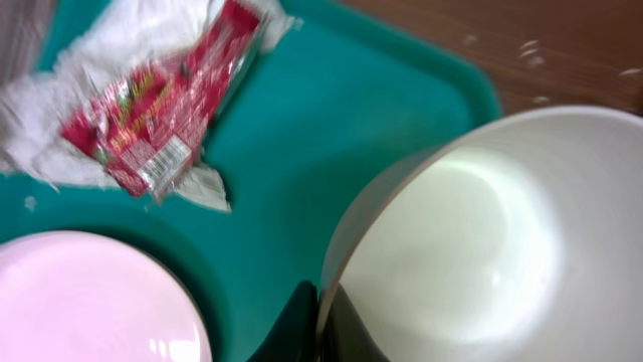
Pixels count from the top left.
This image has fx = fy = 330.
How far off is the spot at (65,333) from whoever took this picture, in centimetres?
23.3
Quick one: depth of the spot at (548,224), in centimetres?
13.1
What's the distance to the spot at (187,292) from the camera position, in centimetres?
22.6
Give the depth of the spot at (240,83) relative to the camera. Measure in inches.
8.9
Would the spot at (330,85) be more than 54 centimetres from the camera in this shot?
No
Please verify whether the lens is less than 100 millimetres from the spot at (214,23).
No
